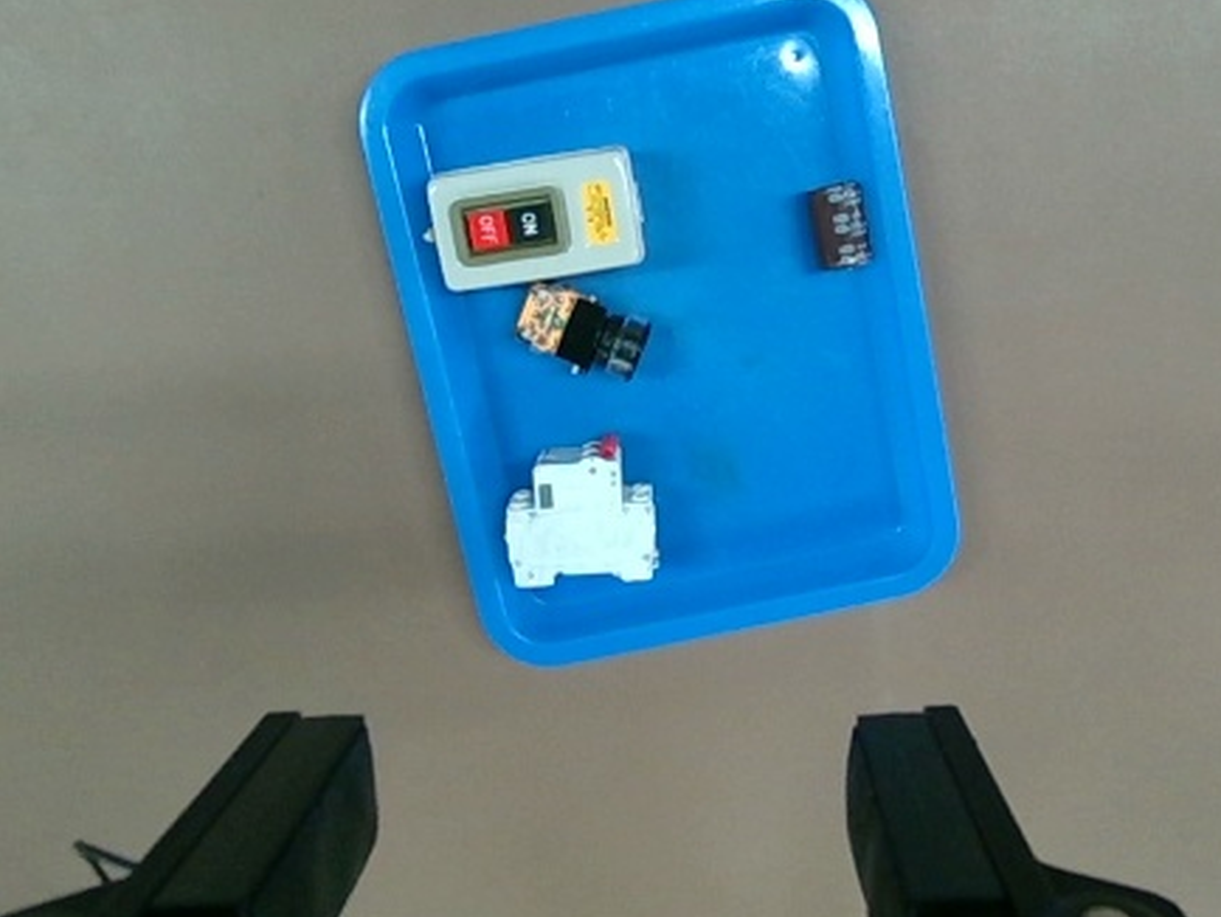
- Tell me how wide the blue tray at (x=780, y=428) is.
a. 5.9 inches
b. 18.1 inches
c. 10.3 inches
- c. 10.3 inches
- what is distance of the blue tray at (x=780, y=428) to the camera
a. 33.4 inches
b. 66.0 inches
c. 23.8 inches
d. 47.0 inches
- c. 23.8 inches
